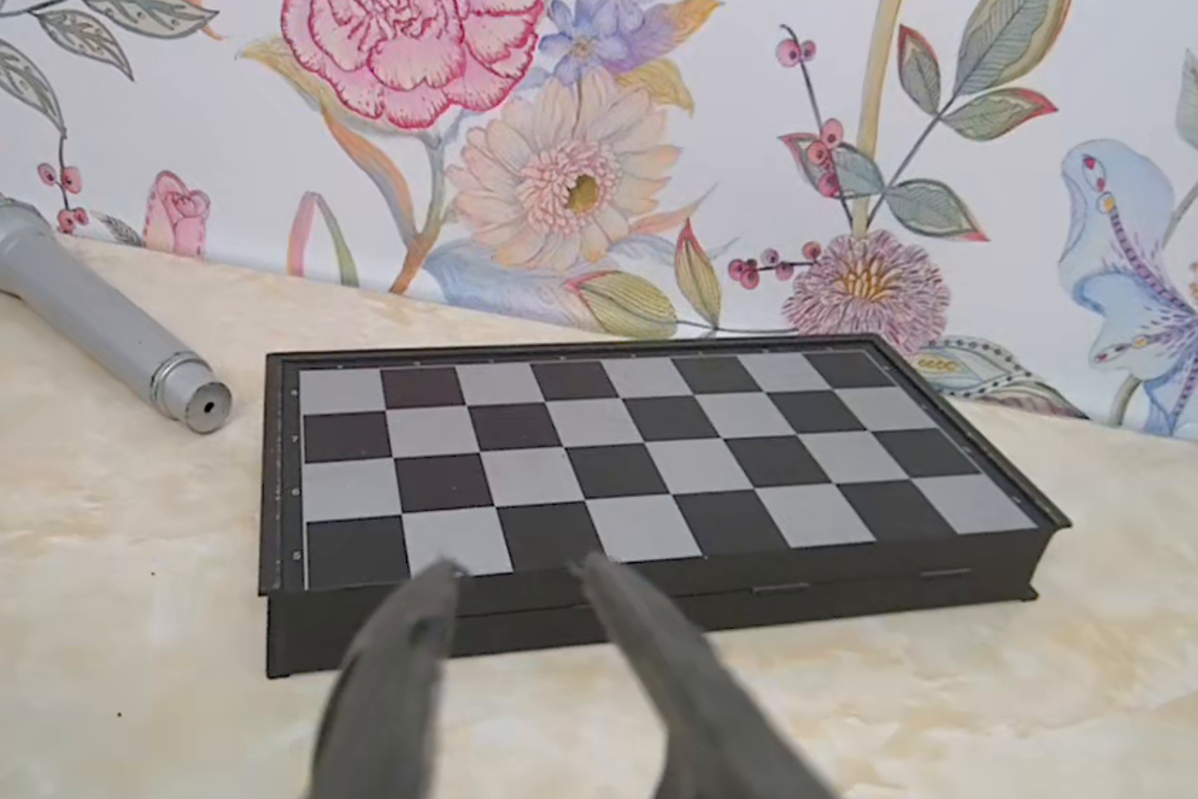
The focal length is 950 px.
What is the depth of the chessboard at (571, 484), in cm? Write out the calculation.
Real size ~ 32.2 cm
Edges: (261, 516), (987, 442)
Size in the image = sqrt((987 - 261)**2 + (516 - 442)**2) = 730 px
Distance from the camera = focal length * real size / size in the image = 950 * 32.2 / 730 = 41.9 cm
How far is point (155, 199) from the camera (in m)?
0.63
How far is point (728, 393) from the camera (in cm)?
45.6
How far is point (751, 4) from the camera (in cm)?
49.7
